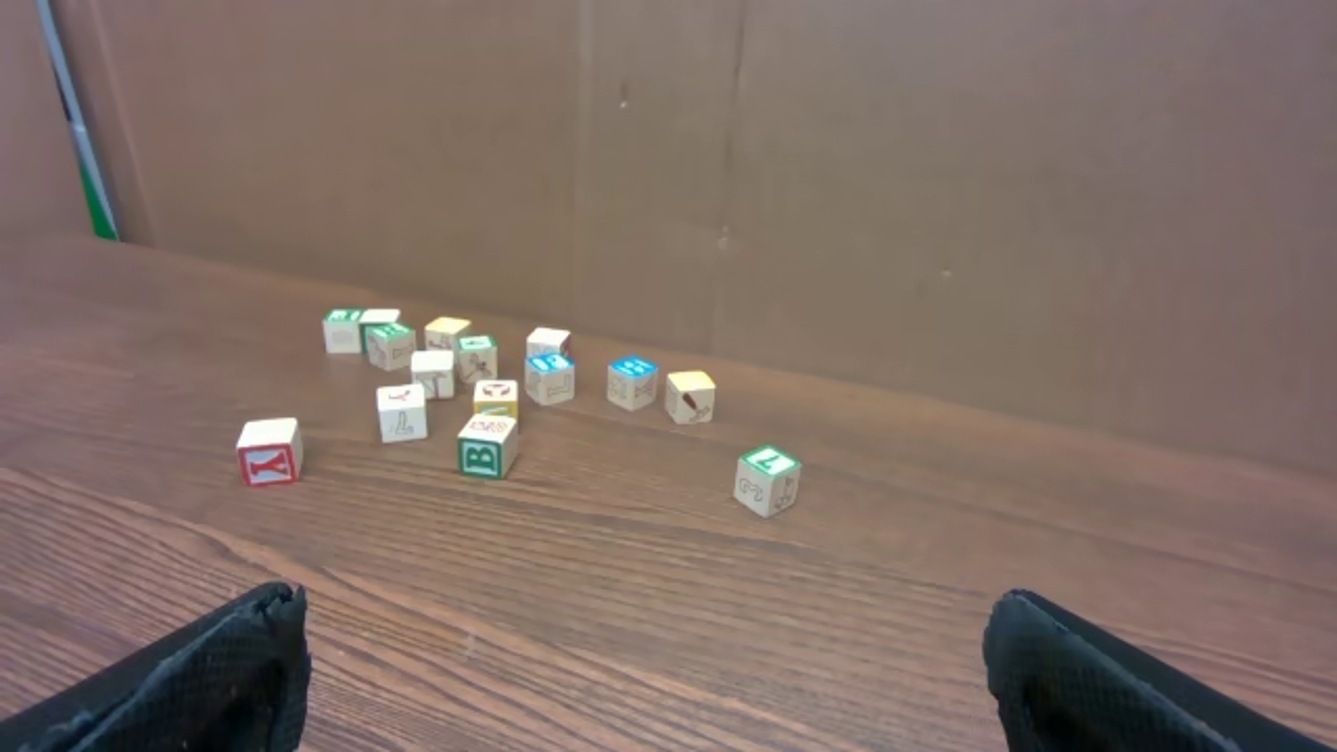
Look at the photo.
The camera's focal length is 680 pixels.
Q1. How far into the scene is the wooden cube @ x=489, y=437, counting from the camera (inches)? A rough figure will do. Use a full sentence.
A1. Measured from the camera, the wooden cube @ x=489, y=437 is 17 in away.

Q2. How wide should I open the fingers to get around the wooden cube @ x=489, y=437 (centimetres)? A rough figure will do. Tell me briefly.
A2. The estimated width of the wooden cube @ x=489, y=437 is 4 cm.

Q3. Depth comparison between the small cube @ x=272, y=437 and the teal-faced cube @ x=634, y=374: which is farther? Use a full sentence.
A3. Of the small cube @ x=272, y=437 and the teal-faced cube @ x=634, y=374, the camera is farther from the teal-faced cube.

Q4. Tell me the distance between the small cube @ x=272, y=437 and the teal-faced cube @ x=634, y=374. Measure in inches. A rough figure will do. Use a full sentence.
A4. A straight line from the small cube @ x=272, y=437 to the teal-faced cube @ x=634, y=374 would be 10 in long.

